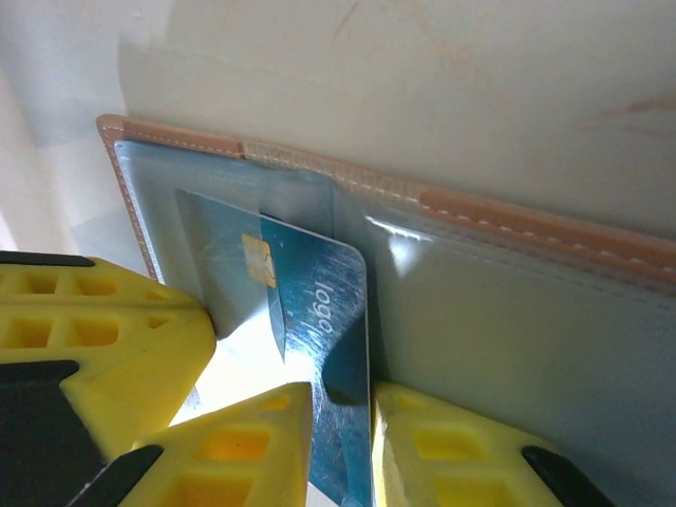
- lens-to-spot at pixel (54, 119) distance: 15.3 centimetres.
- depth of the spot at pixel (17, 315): 9.1 centimetres.
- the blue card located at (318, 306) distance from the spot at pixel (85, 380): 4.8 centimetres.
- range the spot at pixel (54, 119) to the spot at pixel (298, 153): 12.6 centimetres.
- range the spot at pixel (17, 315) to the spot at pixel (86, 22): 7.7 centimetres.
